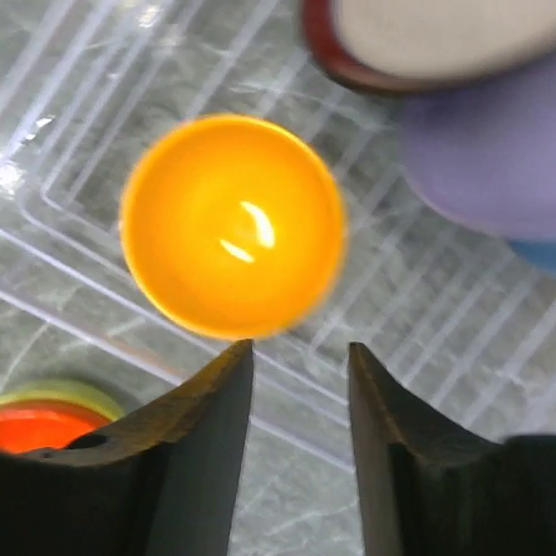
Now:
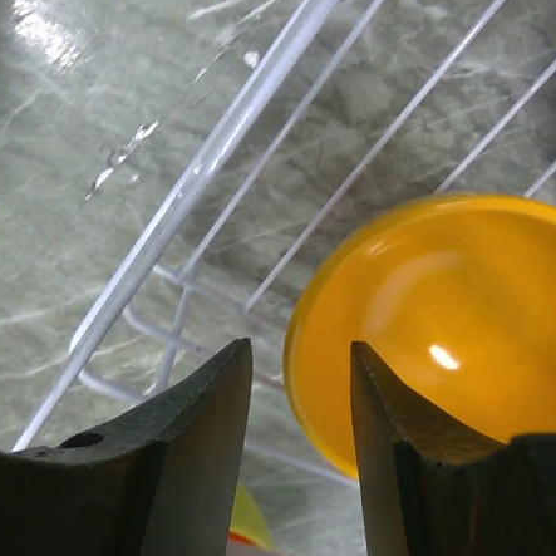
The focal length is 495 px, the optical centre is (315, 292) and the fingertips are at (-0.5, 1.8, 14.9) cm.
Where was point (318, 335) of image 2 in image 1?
[147, 233]
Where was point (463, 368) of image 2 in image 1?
[253, 256]
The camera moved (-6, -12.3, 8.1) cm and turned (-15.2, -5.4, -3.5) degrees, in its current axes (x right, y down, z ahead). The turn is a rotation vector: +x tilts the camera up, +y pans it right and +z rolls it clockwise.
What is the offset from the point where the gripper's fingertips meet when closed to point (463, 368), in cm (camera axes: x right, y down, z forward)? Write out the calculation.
In image 1: (253, 256)
Lens distortion: small
Corrected for the turn = (253, 256) rotated by (15.2, 5.4, 3.5) degrees = (305, 116)
Shift in y = 116 - 368 = -252 px
Pixels from centre = 116 - 292 = -176 px
Depth = (focal length * move down - pixels from centre * move ahead) / shift = (495 * (-12.3) - (-176) * 8.1) / (-252) = (-6088.5 - (-1425.6)) / (-252) = -4662.9 / (-252) = 18.5 cm
Right of the camera = (x - centre x) * depth / focal length = (463 - 315) * 18.5 / 495 = 5.5 cm
Down from the camera = (y - centre y) * depth / focal length = (368 - 292) * 18.5 / 495 = 2.8 cm
From the fingertips = (right, down, depth) - fingertips = (5.5, 2.8, 18.5) - (-0.5, 1.8, 14.9) = (6.0, 1.0, 3.6) cm
Would the fingertips close on that exact spot? no
